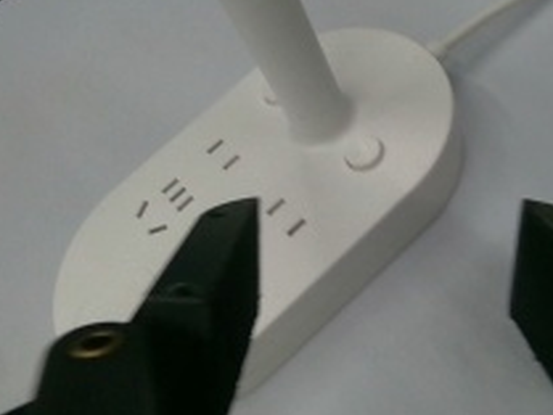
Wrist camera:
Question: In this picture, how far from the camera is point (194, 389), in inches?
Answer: 3.0 in

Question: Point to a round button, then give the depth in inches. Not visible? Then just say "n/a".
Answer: (363, 154), 8.2 in

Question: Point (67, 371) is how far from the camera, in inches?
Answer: 2.6 in

